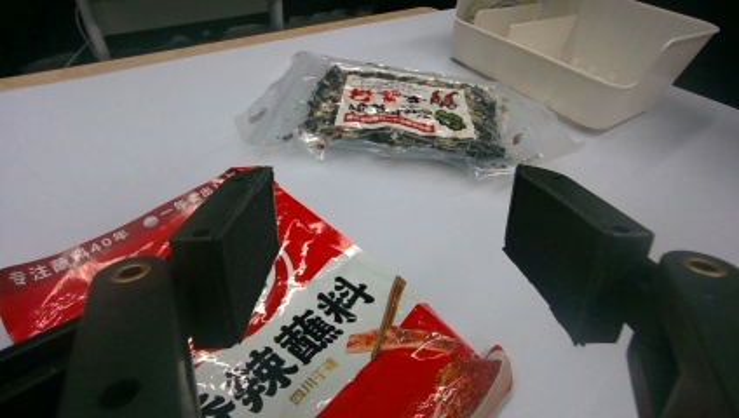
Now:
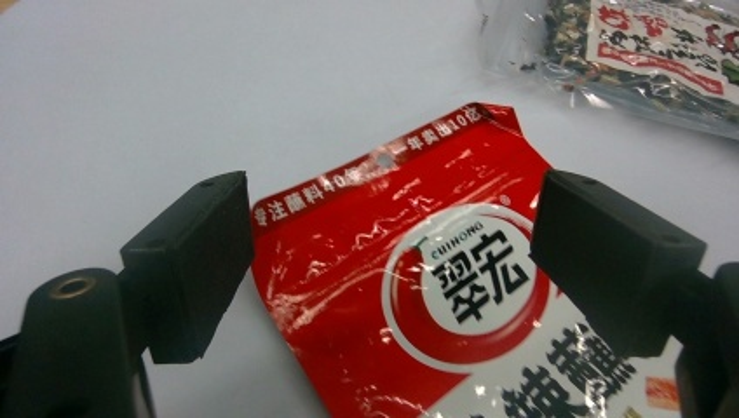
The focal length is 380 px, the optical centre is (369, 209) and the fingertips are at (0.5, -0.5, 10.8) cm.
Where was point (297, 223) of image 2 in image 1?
[57, 281]
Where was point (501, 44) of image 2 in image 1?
[270, 126]
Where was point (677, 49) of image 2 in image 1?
[404, 109]
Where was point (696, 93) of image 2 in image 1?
[413, 134]
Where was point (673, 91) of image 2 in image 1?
[394, 135]
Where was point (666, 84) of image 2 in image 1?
[389, 131]
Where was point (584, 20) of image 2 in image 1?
[337, 99]
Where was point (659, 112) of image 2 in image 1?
[386, 151]
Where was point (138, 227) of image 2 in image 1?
out of view
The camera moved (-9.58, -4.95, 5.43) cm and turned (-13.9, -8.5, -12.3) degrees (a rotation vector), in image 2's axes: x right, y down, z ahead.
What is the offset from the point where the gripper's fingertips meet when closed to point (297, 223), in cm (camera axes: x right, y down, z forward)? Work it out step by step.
Same point in image 1: (57, 281)
Lens distortion: small
Without the rotation = (57, 281) rotated by (13.9, 8.5, 12.3) degrees = (143, 130)
Parallax in x = 143 - 297 = -154 px
Pixels from centre = 143 - 369 = -226 px
Depth = (focal length * move right - pixels from centre * move ahead) / parallax = (380 * (-9.58) - (-226) * 5.43) / (-154) = (-3640.4 - (-1227.18)) / (-154) = -2413.22 / (-154) = 15.7 cm
Right of the camera = (x - centre x) * depth / focal length = (297 - 369) * 15.7 / 380 = -3.0 cm
Down from the camera = (y - centre y) * depth / focal length = (223 - 209) * 15.7 / 380 = 0.6 cm
Offset = (right, down, depth) - fingertips = (-3.0, 0.6, 15.7) - (0.5, -0.5, 10.8) = (-3.5, 1.1, 4.9) cm
Is that point where the fingertips would close? no
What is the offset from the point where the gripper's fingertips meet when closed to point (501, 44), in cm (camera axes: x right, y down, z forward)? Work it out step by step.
Same point in image 1: (270, 126)
Lens distortion: small
Without the rotation = (270, 126) rotated by (13.9, 8.5, 12.3) degrees = (353, 11)
Parallax in x = 353 - 501 = -148 px
Pixels from centre = 353 - 369 = -16 px
Depth = (focal length * move right - pixels from centre * move ahead) / parallax = (380 * (-9.58) - (-16) * 5.43) / (-148) = (-3640.4 - (-86.88)) / (-148) = -3553.52 / (-148) = 24.0 cm
Right of the camera = (x - centre x) * depth / focal length = (501 - 369) * 24.0 / 380 = 8.3 cm
Down from the camera = (y - centre y) * depth / focal length = (44 - 209) * 24.0 / 380 = -10.4 cm
Offset = (right, down, depth) - fingertips = (8.3, -10.4, 24.0) - (0.5, -0.5, 10.8) = (7.8, -9.9, 13.2) cm
Is that point where the fingertips would close? no
